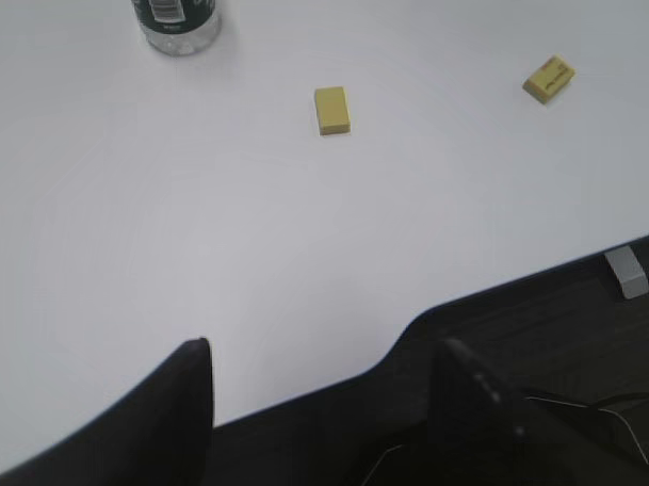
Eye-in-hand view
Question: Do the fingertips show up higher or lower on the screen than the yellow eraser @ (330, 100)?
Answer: lower

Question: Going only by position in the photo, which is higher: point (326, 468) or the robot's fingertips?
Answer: the robot's fingertips

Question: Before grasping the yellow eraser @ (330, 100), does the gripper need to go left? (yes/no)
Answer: no

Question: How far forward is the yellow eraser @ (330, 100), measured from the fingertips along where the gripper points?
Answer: 0.289 meters

